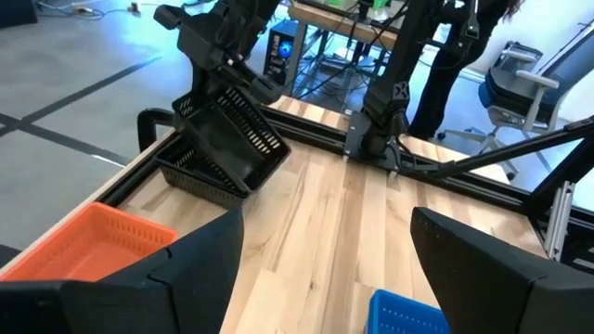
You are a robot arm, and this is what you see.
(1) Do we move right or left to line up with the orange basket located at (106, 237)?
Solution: left
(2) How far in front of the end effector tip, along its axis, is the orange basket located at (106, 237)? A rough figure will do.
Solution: roughly 8 in
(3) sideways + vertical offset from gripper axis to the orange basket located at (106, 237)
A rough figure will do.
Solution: left by 10 in / down by 6 in
